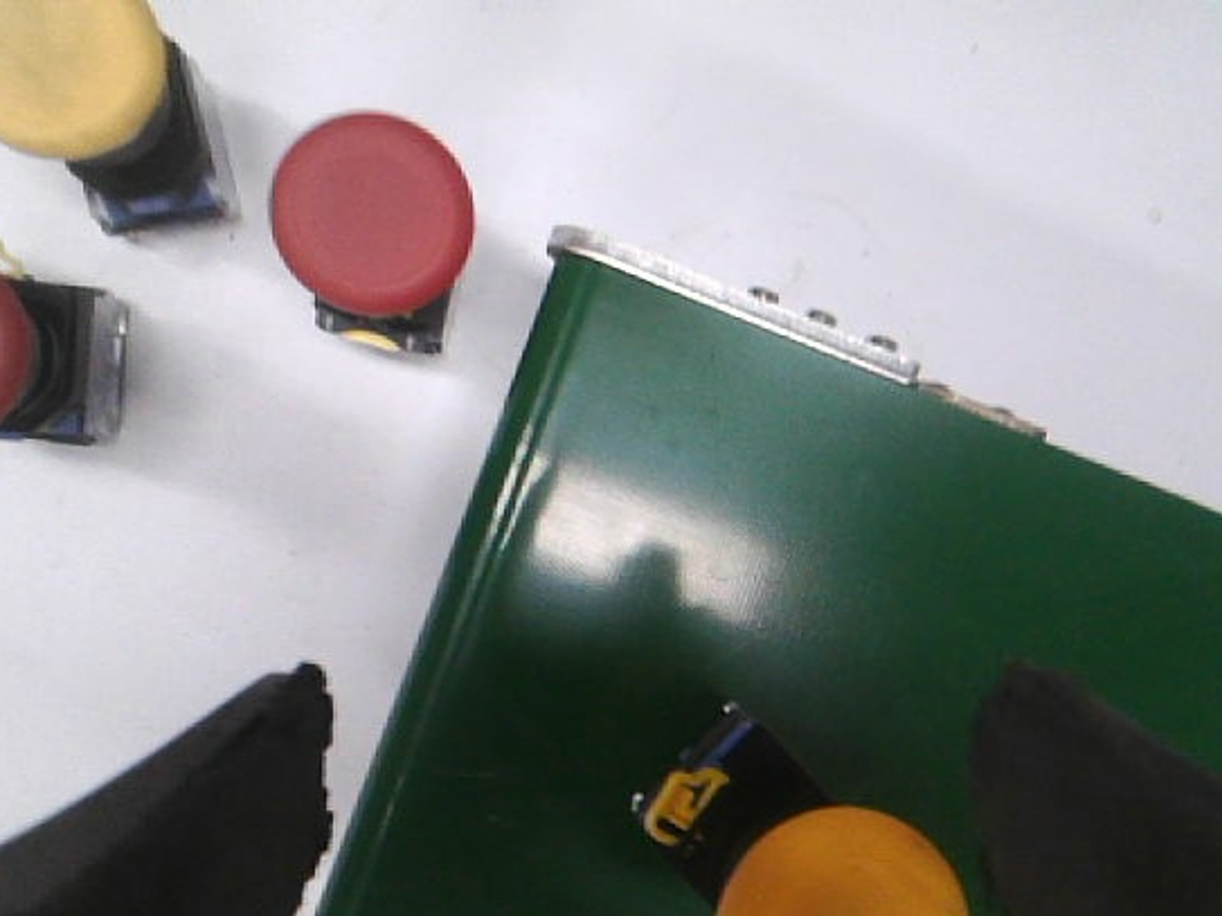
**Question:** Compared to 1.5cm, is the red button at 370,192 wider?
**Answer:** Yep

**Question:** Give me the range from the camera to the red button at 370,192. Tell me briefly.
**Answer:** That's 21.4cm.

